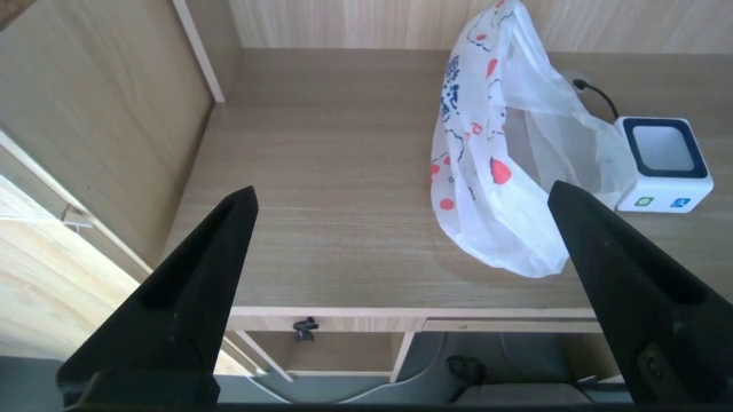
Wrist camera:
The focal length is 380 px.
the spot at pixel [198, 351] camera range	3.4 inches.
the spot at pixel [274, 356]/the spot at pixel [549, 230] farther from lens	The spot at pixel [274, 356].
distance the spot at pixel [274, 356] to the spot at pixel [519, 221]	24.5 inches.
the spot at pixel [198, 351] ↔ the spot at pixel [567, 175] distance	20.9 inches.
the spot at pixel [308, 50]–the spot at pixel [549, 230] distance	19.8 inches.
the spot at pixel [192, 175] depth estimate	20.0 inches.
